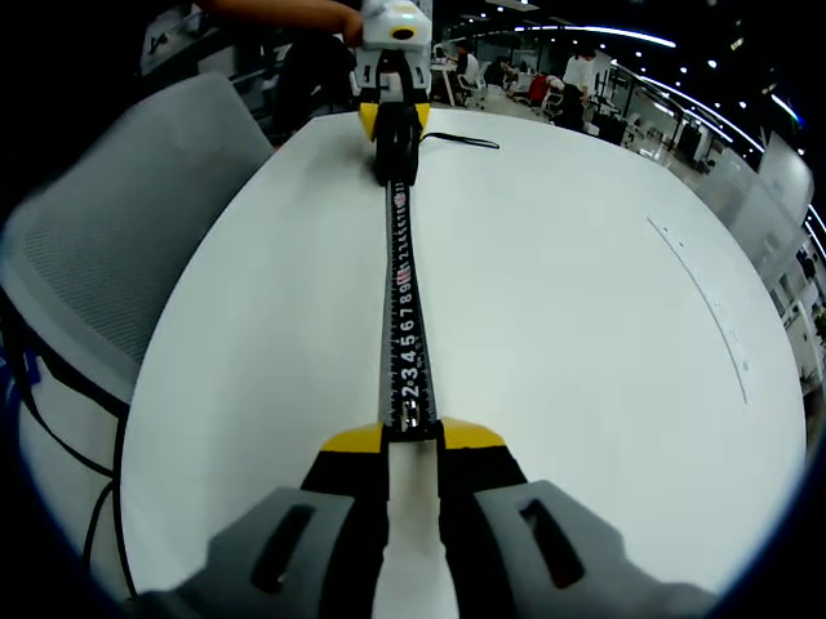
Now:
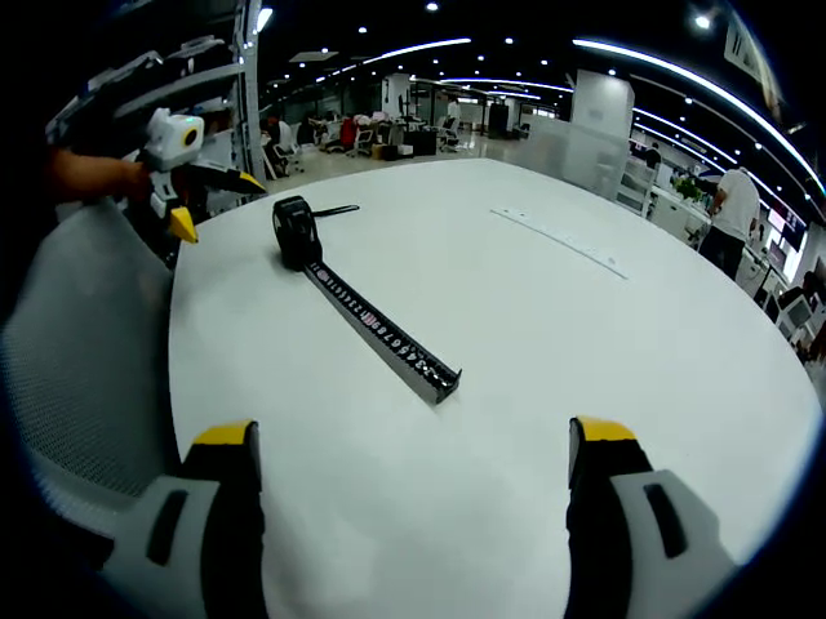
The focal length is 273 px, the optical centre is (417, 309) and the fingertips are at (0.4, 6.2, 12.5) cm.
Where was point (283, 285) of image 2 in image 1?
[358, 197]
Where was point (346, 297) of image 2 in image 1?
[402, 235]
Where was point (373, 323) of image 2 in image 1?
[404, 283]
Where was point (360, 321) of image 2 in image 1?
[393, 274]
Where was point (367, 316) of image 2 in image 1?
[404, 271]
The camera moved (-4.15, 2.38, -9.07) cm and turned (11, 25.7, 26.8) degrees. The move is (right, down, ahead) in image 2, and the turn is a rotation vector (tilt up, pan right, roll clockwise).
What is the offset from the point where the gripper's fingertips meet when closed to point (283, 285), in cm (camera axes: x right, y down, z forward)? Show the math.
In image 1: (358, 197)
Lens distortion: small
Corrected for the turn = (358, 197) rotated by (-11, -25.7, -26.8) degrees = (170, 310)
Disparity in x = 170 - 283 = -113 px
Pixels from centre = 170 - 417 = -247 px
Depth = (focal length * move right - pixels from centre * move ahead) / disparity = (273 * (-4.15) - (-247) * (-9.07)) / (-113) = (-1132.95 - 2240.29) / (-113) = -3373.24 / (-113) = 29.9 cm
Right of the camera: about -16.1 cm
Down from the camera: about -2.9 cm
Offset = (right, down, depth) - fingertips = (-16.1, -2.9, 29.9) - (0.4, 6.2, 12.5) = (-16.5, -9.1, 17.4) cm
Between the fingers? no
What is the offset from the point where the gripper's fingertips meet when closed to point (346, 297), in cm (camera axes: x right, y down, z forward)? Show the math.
In image 1: (402, 235)
Lens distortion: small
Corrected for the turn = (402, 235) rotated by (-11, -25.7, -26.8) degrees = (248, 328)
Disparity in x = 248 - 346 = -98 px
Pixels from centre = 248 - 417 = -169 px
Depth = (focal length * move right - pixels from centre * move ahead) / disparity = (273 * (-4.15) - (-169) * (-9.07)) / (-98) = (-1132.95 - 1532.83) / (-98) = -2665.78 / (-98) = 27.2 cm
Right of the camera: about -7.2 cm
Down from the camera: about -1.3 cm
Offset = (right, down, depth) - fingertips = (-7.2, -1.3, 27.2) - (0.4, 6.2, 12.5) = (-7.6, -7.5, 14.7) cm
Between the fingers? no
